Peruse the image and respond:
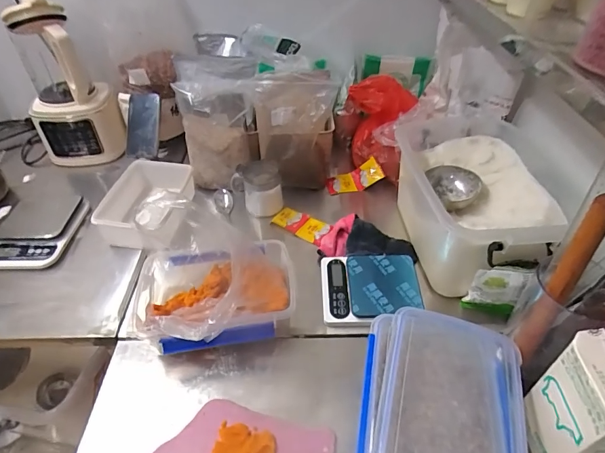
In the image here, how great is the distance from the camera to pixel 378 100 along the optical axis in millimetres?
926

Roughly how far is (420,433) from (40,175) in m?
1.074

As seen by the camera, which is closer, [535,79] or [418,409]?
[418,409]

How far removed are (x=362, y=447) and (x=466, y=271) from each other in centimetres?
34.5

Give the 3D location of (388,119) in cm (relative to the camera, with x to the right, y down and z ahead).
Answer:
(21.4, -26.4, 95.9)

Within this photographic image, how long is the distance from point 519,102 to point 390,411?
2.215ft

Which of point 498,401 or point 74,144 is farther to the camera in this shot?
point 74,144

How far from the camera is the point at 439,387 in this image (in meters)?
0.541

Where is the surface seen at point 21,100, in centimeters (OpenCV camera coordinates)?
(-81.3, -36.6, 112.0)

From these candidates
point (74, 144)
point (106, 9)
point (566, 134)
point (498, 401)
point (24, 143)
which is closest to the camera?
point (498, 401)

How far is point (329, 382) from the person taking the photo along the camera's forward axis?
62.6 centimetres

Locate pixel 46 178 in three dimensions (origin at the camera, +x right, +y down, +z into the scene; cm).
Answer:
(-67.2, -12.6, 101.7)

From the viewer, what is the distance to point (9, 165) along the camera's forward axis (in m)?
1.020

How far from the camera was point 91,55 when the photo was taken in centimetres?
100.8

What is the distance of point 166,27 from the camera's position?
1.046 metres

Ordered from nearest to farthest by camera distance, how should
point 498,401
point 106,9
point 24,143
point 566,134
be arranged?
point 498,401 → point 566,134 → point 106,9 → point 24,143

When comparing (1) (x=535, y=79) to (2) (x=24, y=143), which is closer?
(1) (x=535, y=79)

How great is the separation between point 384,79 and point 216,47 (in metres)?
0.464

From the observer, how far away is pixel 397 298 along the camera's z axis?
2.192 feet

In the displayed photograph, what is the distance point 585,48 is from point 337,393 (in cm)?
54.2

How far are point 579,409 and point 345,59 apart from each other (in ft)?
3.181

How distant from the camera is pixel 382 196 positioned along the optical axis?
943 mm

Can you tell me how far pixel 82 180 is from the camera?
105.5cm
